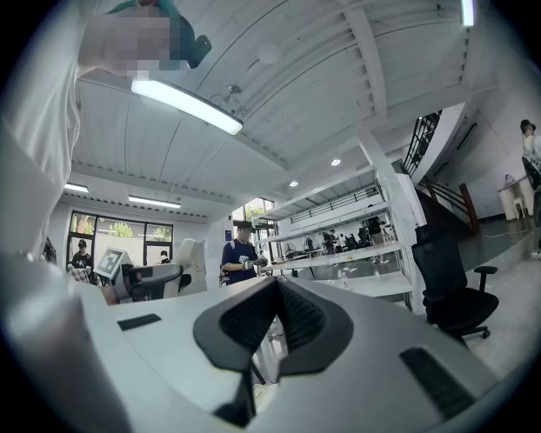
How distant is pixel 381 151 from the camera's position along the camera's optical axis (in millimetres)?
1356

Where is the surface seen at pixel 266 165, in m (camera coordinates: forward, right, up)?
(2.542, -0.083, 1.023)

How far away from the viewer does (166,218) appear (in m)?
3.879

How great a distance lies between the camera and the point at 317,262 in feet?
4.687

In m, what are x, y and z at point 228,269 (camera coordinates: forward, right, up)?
(1.471, -0.500, -0.633)

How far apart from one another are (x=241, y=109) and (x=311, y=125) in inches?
41.64

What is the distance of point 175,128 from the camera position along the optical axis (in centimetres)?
136.3

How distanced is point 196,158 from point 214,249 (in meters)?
3.629

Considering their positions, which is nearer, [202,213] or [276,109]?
[276,109]

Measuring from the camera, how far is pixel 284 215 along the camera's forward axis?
7.790 feet

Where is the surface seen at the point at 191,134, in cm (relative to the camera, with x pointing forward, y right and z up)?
(153.4, -112.6, 115.4)

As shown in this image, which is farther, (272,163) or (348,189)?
(272,163)

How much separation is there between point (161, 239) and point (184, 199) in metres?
1.948

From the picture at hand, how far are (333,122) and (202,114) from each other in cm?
182.4

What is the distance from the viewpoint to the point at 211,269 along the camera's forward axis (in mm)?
4411

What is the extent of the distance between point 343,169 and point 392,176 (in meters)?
6.139

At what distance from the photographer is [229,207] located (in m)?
3.951

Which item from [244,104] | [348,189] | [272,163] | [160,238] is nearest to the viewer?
[244,104]

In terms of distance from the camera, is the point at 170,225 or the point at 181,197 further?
the point at 170,225

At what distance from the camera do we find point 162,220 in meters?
3.881

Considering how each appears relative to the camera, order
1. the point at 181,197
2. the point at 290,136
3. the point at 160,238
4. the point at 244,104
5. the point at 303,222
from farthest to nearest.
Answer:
the point at 303,222 → the point at 160,238 → the point at 181,197 → the point at 290,136 → the point at 244,104

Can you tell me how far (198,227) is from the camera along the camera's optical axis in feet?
15.032

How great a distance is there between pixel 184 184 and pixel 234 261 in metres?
2.249
